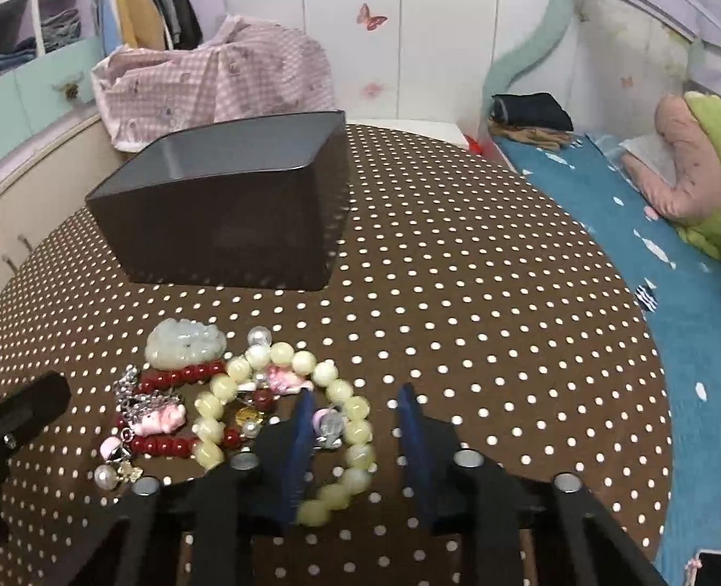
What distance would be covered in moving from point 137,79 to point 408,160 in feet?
2.896

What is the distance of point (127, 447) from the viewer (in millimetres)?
108

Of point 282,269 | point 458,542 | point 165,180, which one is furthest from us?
point 282,269

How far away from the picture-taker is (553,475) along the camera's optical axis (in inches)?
3.94

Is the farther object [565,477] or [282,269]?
[282,269]

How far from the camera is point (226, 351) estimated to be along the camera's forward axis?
0.149 m

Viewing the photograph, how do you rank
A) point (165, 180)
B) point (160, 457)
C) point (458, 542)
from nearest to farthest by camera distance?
point (458, 542) → point (160, 457) → point (165, 180)

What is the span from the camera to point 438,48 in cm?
112.7

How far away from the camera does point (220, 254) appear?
16.4 centimetres

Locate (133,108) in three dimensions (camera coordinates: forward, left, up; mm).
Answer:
(680, 642, 550)

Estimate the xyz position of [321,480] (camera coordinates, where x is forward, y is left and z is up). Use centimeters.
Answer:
(10.6, 1.4, -6.8)

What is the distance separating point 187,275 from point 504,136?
1329 millimetres

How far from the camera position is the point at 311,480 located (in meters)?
0.106

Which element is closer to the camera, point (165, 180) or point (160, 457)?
point (160, 457)

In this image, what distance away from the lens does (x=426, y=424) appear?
0.091m

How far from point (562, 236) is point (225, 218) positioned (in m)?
0.218

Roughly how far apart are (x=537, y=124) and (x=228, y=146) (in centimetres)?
132.4

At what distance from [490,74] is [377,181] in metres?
1.382

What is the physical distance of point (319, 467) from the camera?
110 millimetres

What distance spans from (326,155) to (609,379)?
178 mm

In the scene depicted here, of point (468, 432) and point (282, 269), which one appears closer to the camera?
point (468, 432)

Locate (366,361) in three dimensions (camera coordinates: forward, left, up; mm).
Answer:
(143, -3, -30)

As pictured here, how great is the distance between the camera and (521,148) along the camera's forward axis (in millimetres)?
1068
